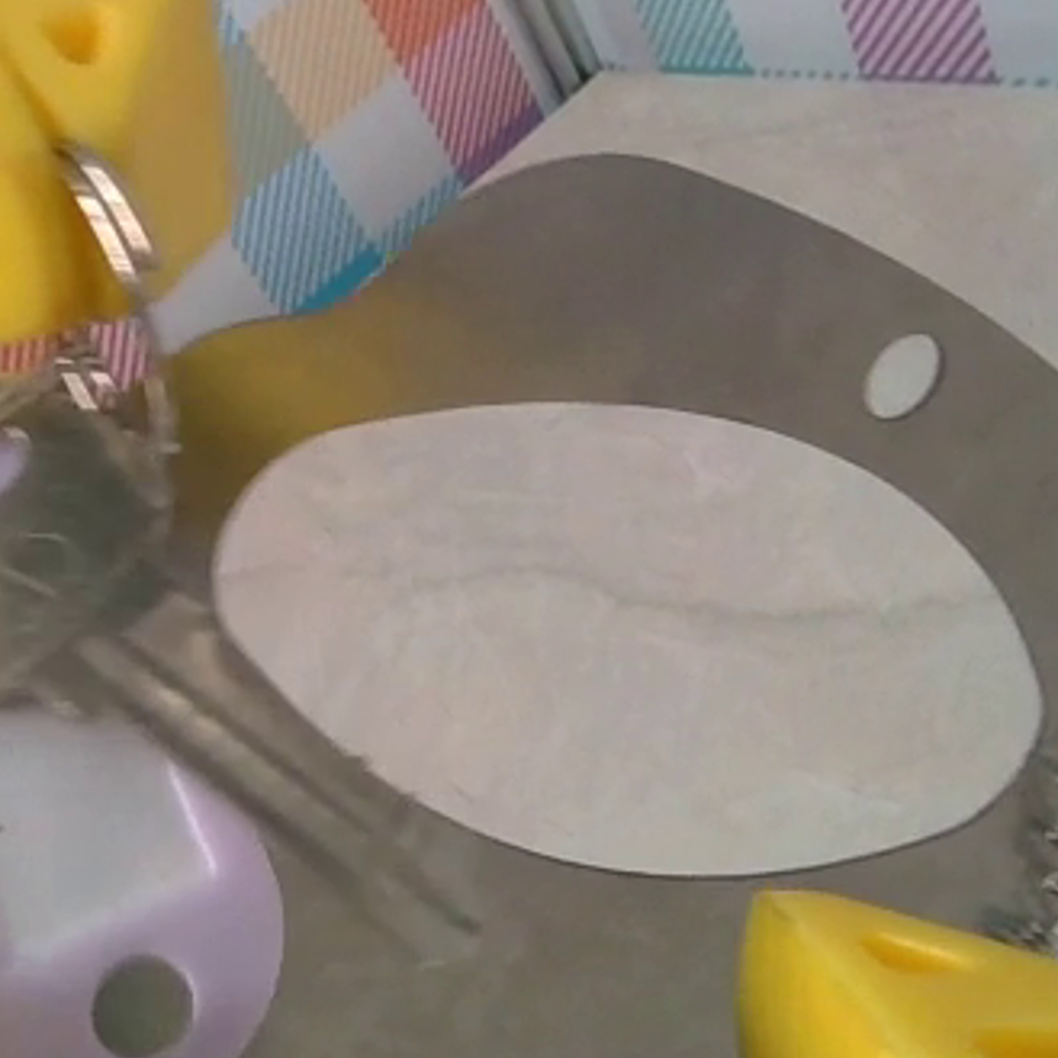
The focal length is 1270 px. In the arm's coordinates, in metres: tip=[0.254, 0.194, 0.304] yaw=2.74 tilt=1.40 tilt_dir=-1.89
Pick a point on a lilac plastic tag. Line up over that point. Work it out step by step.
Lilac plastic tag: pixel (56, 885)
Spot straight below the gripper: (365, 963)
Error right in the image: about -0.014 m
Error up in the image: about -0.001 m
Image right, in the arm's axes = (cos(yaw), sin(yaw)) = (cos(2.74), sin(2.74)) = (-0.920, 0.391)
Image up, in the arm's axes = (-sin(yaw), cos(yaw)) = (-0.391, -0.920)
Move = error right * image right + error up * image up = -0.014 * (-0.920, 0.391) + (-0.001) * (-0.391, -0.920) = (0.013, -0.005) m
Goal = tip + move = (0.254, 0.194) + (0.013, -0.005) = (0.267, 0.189) m
Distance to move = sqrt(0.013^2 + (-0.005)^2) = 0.014 m
Lined up already (within 0.02 m)? 0.014 < 0.02, so yes
